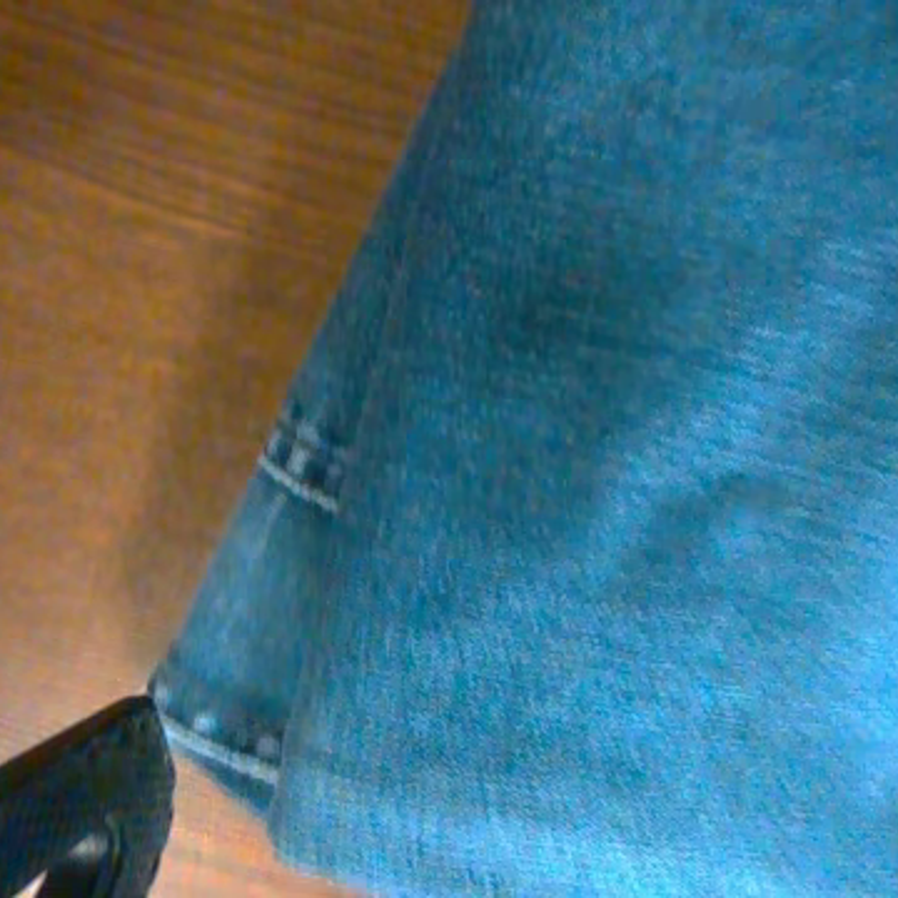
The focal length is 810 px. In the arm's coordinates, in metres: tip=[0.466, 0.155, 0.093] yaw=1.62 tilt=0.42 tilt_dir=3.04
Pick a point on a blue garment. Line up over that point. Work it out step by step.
Blue garment: pixel (774, 445)
Where the gripper would land: (544, 628)
Gap right in the picture: about 0.041 m
Gap up in the picture: about 0.033 m
Picture right, in the arm's axes = (cos(yaw), sin(yaw)) = (cos(1.62), sin(1.62)) = (-0.049, 0.999)
Picture up, in the arm's axes = (-sin(yaw), cos(yaw)) = (-0.999, -0.049)
Move = gap right * picture right + gap up * picture up = 0.041 * (-0.049, 0.999) + 0.033 * (-0.999, -0.049) = (-0.035, 0.039) m
New position = tip + move = (0.466, 0.155) + (-0.035, 0.039) = (0.431, 0.194) m
Distance to move = sqrt((-0.035)^2 + 0.039^2) = 0.052 m
Lined up to begin with (within 0.02 m)? 0.052 >= 0.02, so no
